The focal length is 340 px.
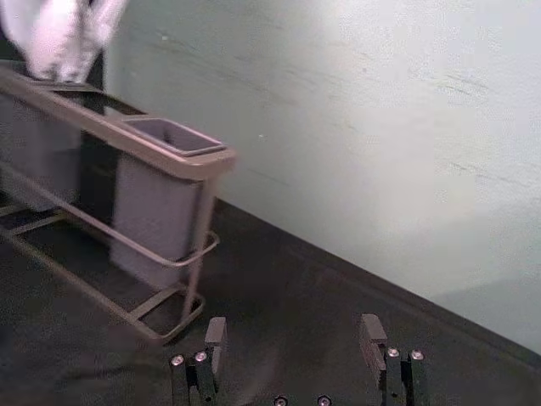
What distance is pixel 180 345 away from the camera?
0.930 ft

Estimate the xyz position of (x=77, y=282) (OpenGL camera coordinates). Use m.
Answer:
(-0.174, -0.072, -0.299)

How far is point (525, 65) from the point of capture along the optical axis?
56.1 centimetres

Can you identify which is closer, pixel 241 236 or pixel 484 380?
pixel 484 380

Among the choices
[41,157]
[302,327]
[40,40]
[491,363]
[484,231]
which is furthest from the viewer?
[484,231]

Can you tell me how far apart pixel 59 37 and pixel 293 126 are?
1.840 feet

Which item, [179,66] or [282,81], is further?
[179,66]

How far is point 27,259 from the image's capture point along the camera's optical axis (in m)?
0.312

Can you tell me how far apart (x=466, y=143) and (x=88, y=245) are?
65.0cm

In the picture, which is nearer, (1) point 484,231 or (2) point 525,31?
(2) point 525,31

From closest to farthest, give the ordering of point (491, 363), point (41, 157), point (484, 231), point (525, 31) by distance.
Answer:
1. point (41, 157)
2. point (491, 363)
3. point (525, 31)
4. point (484, 231)

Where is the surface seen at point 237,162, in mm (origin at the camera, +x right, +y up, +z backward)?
(-84, 103, -851)

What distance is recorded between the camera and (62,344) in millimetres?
255

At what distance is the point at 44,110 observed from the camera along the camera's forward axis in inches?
10.77

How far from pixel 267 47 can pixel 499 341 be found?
2.193ft

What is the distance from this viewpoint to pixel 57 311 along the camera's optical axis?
27.7cm

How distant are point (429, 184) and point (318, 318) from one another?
17.74 inches

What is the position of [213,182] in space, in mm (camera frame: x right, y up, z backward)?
(-41, 15, -242)

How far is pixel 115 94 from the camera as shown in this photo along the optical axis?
948 millimetres

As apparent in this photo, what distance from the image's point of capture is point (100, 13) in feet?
0.872

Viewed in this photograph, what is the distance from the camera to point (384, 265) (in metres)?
0.777

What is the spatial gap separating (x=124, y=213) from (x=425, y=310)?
1.235ft

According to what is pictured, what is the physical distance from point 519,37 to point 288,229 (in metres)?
0.585
